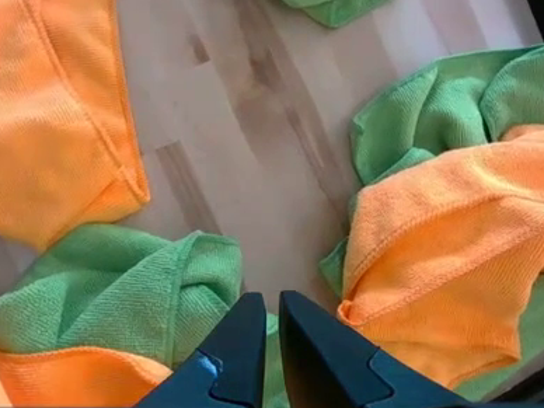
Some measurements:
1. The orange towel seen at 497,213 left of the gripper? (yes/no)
no
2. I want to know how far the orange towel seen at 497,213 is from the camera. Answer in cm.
27.3 cm
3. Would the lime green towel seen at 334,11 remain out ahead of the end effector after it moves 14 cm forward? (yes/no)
yes
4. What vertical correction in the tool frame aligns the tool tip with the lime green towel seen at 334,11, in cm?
up: 9.5 cm
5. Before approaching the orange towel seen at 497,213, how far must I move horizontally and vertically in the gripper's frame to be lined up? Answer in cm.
right: 14.6 cm, then down: 2.6 cm
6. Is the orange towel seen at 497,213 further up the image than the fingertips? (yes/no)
yes
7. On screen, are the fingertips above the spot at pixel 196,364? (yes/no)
yes
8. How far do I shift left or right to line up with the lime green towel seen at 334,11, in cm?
right: 6.0 cm
